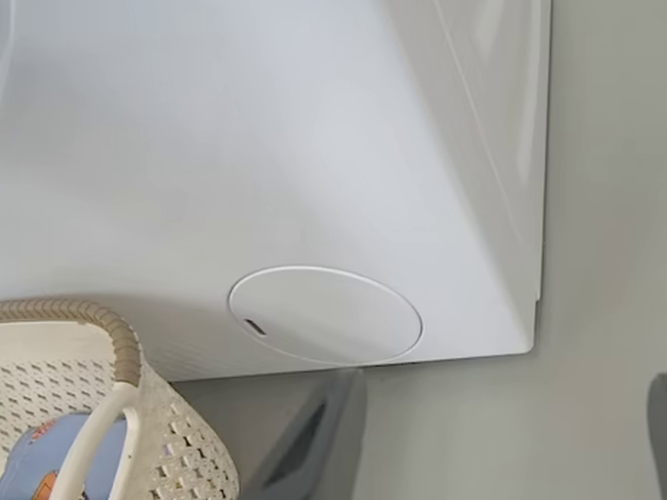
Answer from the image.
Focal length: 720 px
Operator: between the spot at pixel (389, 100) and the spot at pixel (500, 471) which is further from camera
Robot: spot at pixel (500, 471)
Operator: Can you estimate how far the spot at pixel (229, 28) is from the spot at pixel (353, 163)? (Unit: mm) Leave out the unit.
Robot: 70
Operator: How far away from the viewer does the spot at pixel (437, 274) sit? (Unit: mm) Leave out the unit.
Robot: 343
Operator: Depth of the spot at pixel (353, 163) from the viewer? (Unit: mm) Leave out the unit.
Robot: 288
